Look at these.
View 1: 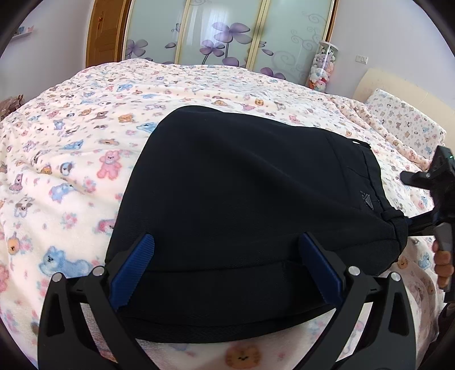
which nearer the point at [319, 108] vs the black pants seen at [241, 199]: the black pants seen at [241, 199]
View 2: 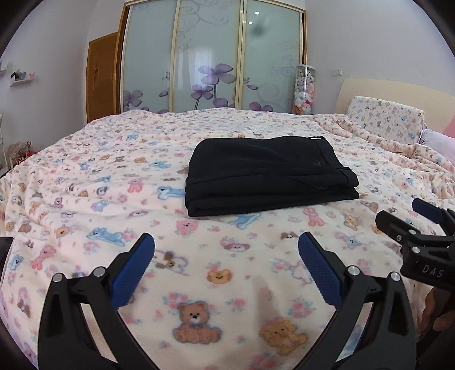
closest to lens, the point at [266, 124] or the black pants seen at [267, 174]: the black pants seen at [267, 174]
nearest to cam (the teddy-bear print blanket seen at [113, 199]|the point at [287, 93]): the teddy-bear print blanket seen at [113, 199]
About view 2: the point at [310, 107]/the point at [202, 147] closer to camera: the point at [202, 147]
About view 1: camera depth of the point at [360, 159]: 19.7 cm
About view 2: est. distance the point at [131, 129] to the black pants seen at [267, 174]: 69.3 cm
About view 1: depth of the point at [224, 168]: 14.6 cm
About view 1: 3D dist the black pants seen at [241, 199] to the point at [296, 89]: 102.7 cm
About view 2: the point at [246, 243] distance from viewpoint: 18.3 cm
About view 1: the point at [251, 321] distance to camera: 8.3 cm
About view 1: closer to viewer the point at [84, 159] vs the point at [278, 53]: the point at [84, 159]
